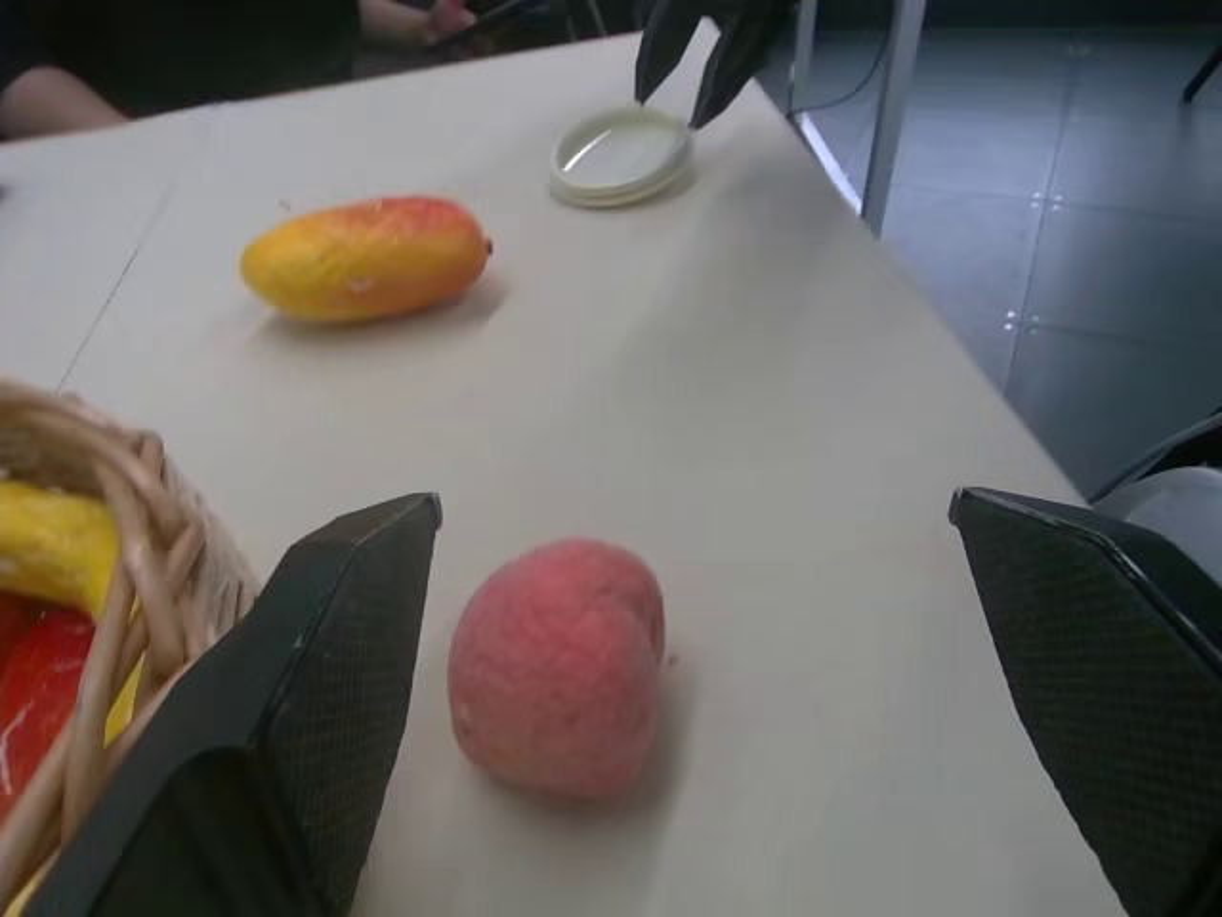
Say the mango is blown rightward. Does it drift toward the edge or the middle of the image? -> the middle
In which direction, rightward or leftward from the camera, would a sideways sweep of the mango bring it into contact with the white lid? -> rightward
